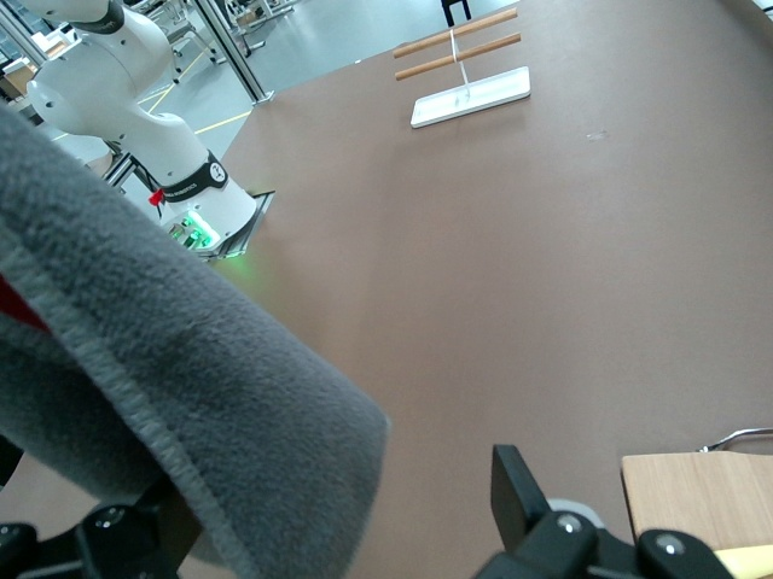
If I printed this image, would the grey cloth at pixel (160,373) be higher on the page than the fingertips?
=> yes
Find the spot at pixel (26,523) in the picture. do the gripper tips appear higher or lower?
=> higher
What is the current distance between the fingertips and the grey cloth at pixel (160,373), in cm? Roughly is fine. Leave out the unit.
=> 8
